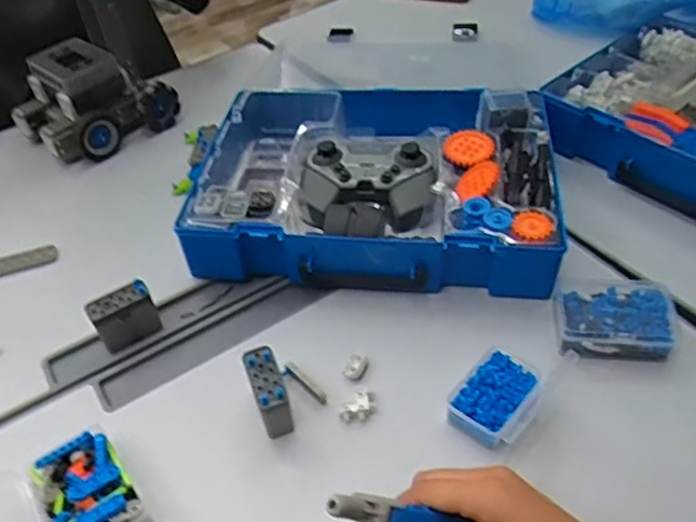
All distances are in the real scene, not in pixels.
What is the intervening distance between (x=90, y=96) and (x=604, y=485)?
703mm

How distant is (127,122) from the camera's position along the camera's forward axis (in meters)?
0.836

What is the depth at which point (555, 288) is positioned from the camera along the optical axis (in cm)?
58.0

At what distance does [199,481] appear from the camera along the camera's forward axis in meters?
0.490

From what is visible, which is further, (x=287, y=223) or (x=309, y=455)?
(x=287, y=223)

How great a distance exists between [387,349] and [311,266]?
106mm

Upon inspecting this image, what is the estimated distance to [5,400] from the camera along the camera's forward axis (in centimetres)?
55.6

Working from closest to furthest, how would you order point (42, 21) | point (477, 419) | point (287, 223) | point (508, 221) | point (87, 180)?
point (477, 419)
point (508, 221)
point (287, 223)
point (87, 180)
point (42, 21)

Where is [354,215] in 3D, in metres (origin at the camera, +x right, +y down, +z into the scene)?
(0.006, -0.045, 0.621)

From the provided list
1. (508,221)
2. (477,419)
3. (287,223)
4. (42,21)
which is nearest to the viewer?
(477,419)

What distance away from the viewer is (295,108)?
31.02 inches

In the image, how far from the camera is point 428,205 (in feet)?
2.089

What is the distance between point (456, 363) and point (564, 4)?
682 mm

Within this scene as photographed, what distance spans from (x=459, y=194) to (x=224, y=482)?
1.116 feet

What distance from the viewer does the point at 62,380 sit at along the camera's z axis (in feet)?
1.877

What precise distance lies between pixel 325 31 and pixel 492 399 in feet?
2.325

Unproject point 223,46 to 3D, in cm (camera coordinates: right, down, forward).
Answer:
(-47.0, -81.0, 240.1)

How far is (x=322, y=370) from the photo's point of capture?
54.7cm

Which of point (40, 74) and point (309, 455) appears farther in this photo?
point (40, 74)

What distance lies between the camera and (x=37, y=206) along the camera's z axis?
29.11 inches

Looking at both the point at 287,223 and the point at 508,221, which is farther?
the point at 287,223

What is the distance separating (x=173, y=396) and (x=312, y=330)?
132mm

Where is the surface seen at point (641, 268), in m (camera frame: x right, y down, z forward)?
(0.283, 0.007, 0.622)
